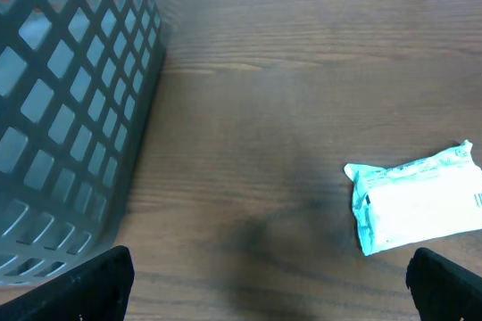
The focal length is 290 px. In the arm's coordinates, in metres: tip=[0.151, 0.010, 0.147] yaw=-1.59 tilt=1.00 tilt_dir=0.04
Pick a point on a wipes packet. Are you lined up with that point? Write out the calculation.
Wipes packet: pixel (427, 201)
Going straight down, the gripper lands at: (286, 305)
Offset right in the picture: about 0.120 m
Offset up in the picture: about 0.075 m
Picture right, in the arm's axes = (cos(yaw), sin(yaw)) = (cos(-1.59), sin(-1.59)) = (-0.019, -1.000)
Picture up, in the arm's axes = (-sin(yaw), cos(yaw)) = (1.000, -0.019)
Move = offset right * picture right + offset up * picture up = 0.120 * (-0.019, -1.000) + 0.075 * (1.000, -0.019) = (0.073, -0.121) m
Target = tip + move = (0.151, 0.010) + (0.073, -0.121) = (0.224, -0.111) m
Distance to move = sqrt(0.073^2 + (-0.121)^2) = 0.141 m
Lined up (within 0.02 m)? 0.141 >= 0.02, so no
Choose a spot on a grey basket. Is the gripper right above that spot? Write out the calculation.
Grey basket: pixel (62, 134)
Going straight down, the gripper lands at: (286, 305)
Offset right in the picture: about -0.141 m
Offset up in the picture: about 0.093 m
Picture right, in the arm's axes = (cos(yaw), sin(yaw)) = (cos(-1.59), sin(-1.59)) = (-0.019, -1.000)
Picture up, in the arm's axes = (-sin(yaw), cos(yaw)) = (1.000, -0.019)
Move = offset right * picture right + offset up * picture up = -0.141 * (-0.019, -1.000) + 0.093 * (1.000, -0.019) = (0.096, 0.139) m
Target = tip + move = (0.151, 0.010) + (0.096, 0.139) = (0.247, 0.149) m
Distance to move = sqrt(0.096^2 + 0.139^2) = 0.169 m
Lined up (within 0.02 m)? 0.169 >= 0.02, so no
